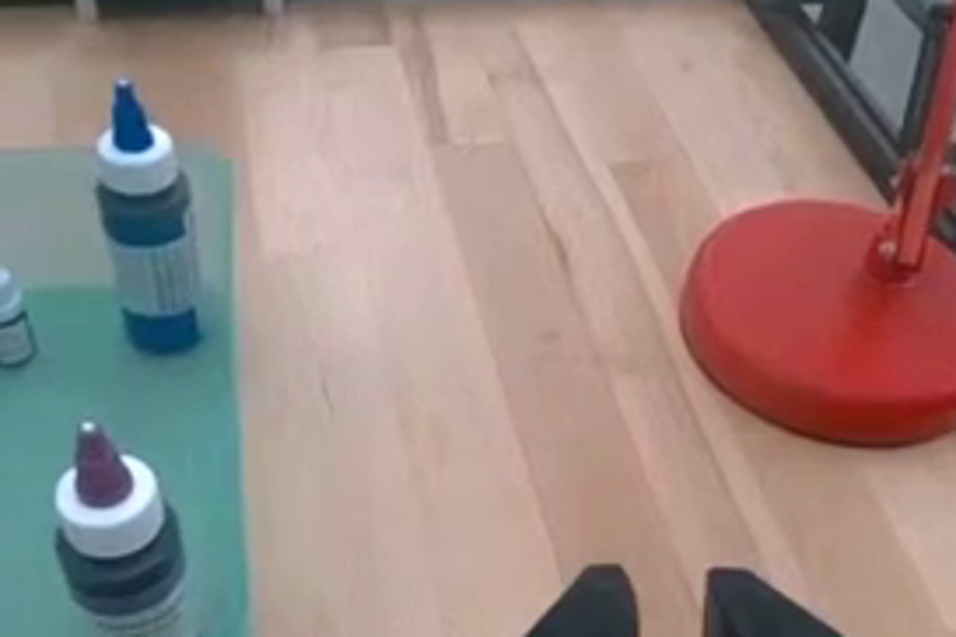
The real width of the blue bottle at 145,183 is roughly 0.03 meters.
